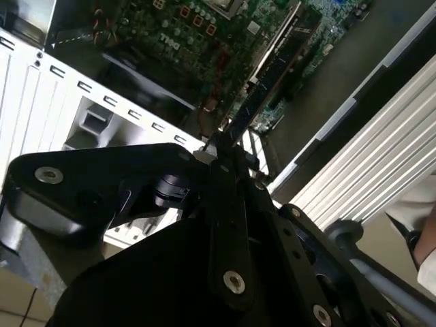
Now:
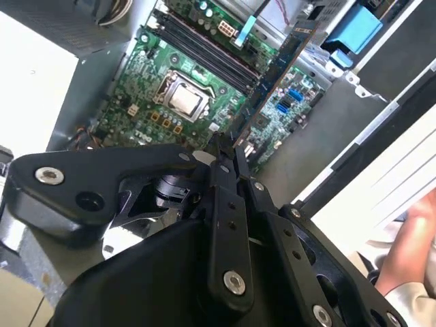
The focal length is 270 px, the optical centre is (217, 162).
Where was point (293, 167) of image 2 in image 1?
[355, 60]
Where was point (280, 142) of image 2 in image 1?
[331, 46]
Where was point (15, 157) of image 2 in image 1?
[19, 8]
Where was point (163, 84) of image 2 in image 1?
out of view
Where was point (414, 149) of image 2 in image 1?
out of view
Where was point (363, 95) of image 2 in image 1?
out of view
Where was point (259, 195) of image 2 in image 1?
on the gripper
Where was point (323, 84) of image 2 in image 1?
out of view
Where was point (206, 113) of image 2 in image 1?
[246, 7]
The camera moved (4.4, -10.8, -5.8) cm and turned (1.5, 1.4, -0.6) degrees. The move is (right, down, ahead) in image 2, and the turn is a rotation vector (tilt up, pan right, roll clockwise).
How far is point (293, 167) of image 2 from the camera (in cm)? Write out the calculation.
Same point in image 1: (355, 60)
Lens distortion: small
With the camera's turn undone = (355, 60) rotated by (-1.5, -1.4, 0.6) degrees = (347, 71)
Parallax in y = 71 - 167 = -96 px
Pixels from centre = 71 - 162 = -91 px
Depth = (focal length * move down - pixels from centre * move ahead) / parallax = (270 * (-10.8) - (-91) * (-5.8)) / (-96) = (-2916 - 527.8) / (-96) = -3443.8 / (-96) = 35.9 cm
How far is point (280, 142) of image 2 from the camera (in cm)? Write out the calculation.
Same point in image 1: (331, 46)
Lens distortion: small
With the camera's turn undone = (331, 46) rotated by (-1.5, -1.4, 0.6) degrees = (323, 57)
Parallax in y = 57 - 142 = -85 px
Pixels from centre = 57 - 162 = -105 px
Depth = (focal length * move down - pixels from centre * move ahead) / parallax = (270 * (-10.8) - (-105) * (-5.8)) / (-85) = (-2916 - 609) / (-85) = -3525 / (-85) = 41.5 cm
